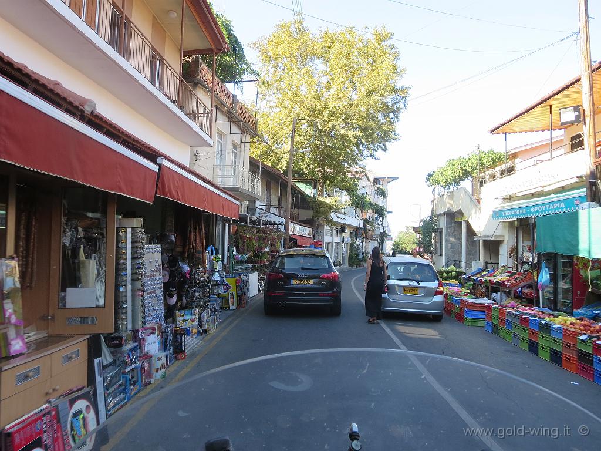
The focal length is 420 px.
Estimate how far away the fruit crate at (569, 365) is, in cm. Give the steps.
Edges: (574, 356), (574, 373)
Real size ≈ 24.8 cm
Apparent size = 373 - 356 = 17 px
Distance = focal length * real size / apparent size = 420 * 24.8 / 17 = 612.7 cm
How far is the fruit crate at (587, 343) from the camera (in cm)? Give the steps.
Edges: (576, 343), (600, 343)
Real size ≈ 34.5 cm
Apparent size = 600 - 576 = 24 px
Distance = focal length * real size / apparent size = 420 * 34.5 / 24 = 603.8 cm
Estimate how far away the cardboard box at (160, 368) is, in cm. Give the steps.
Edges: (159, 352), (159, 379)
Real size ≈ 36.7 cm
Apparent size = 379 - 352 = 27 px
Distance = focal length * real size / apparent size = 420 * 36.7 / 27 = 570.9 cm
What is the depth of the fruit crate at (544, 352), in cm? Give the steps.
Edges: (538, 343), (548, 360)
Real size ≈ 33.3 cm
Apparent size = sqrt((548 - 538)^2 + (360 - 343)^2) = 20 px
Distance = focal length * real size / apparent size = 420 * 33.3 / 20 = 699.3 cm
